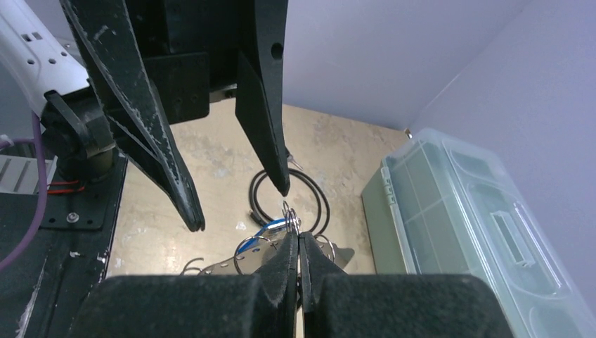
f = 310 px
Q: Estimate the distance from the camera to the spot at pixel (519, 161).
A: Close to 64.9 cm.
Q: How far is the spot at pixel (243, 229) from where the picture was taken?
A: Estimated at 50.3 cm.
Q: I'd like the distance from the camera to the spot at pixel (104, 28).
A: The depth is 11.6 cm.
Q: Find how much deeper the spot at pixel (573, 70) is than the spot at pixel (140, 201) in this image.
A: The spot at pixel (573, 70) is 12.2 cm farther back.
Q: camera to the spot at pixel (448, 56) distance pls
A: Roughly 76.3 cm.
